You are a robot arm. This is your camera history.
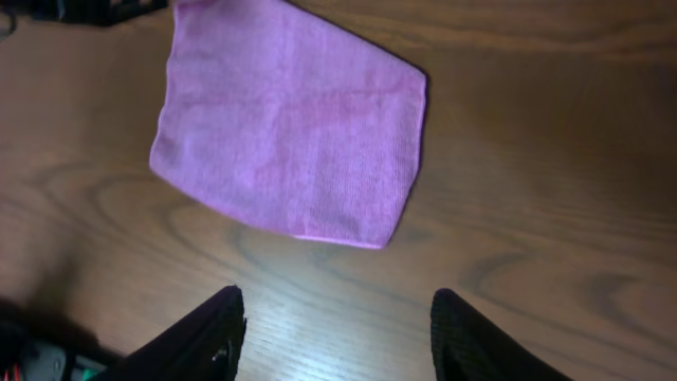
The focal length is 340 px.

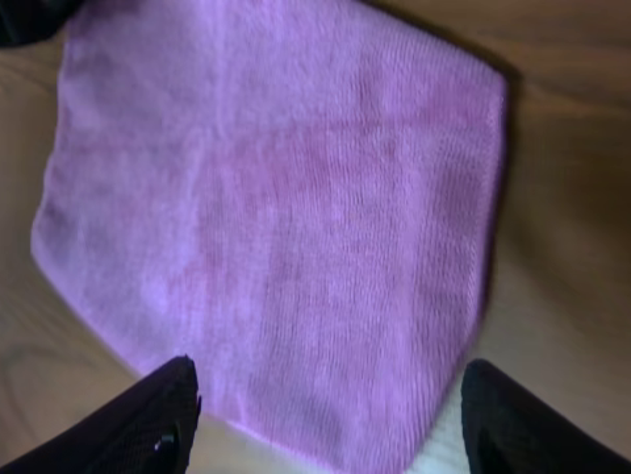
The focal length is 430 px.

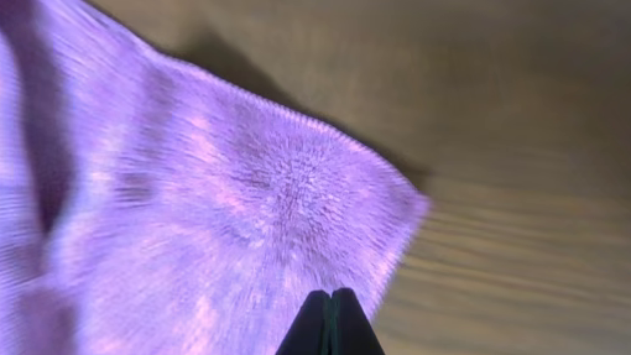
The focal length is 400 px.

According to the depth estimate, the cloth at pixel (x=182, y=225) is 197 mm from the camera.
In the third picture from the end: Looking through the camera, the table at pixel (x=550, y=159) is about 294 mm away.
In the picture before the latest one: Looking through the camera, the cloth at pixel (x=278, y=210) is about 210 mm away.
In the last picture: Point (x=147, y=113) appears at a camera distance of 197 mm.
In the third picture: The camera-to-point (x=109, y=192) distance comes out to 198 mm.
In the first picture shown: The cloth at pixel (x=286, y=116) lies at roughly 361 mm from the camera.
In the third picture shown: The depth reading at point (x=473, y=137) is 196 mm.
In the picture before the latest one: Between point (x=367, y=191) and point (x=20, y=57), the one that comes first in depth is point (x=367, y=191).
